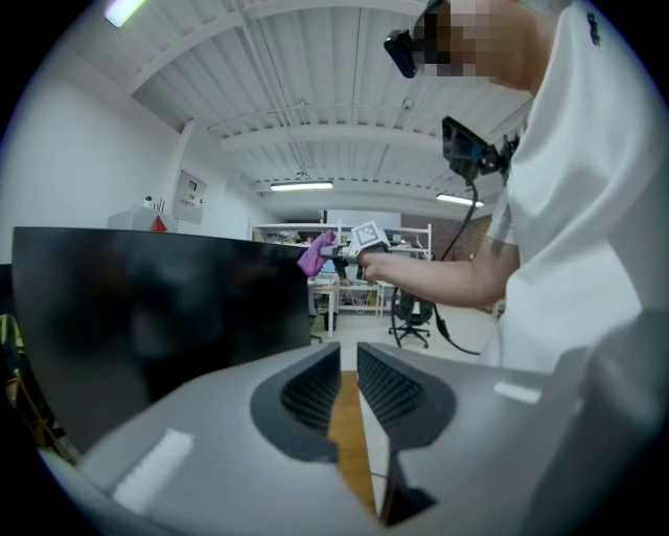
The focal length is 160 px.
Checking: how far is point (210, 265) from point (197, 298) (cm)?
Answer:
roughly 5.8 cm
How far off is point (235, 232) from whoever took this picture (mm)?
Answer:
It's 2488 mm away.
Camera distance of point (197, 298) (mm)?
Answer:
196 mm, roughly.
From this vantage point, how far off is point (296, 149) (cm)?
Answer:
I'd estimate 197.6 cm.
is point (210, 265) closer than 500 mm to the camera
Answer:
yes
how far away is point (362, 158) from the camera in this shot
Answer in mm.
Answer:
Roughly 2253 mm.
